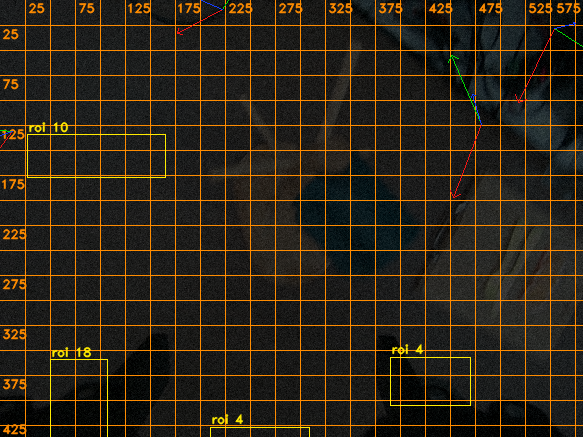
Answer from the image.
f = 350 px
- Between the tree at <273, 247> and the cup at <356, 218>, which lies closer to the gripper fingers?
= cup
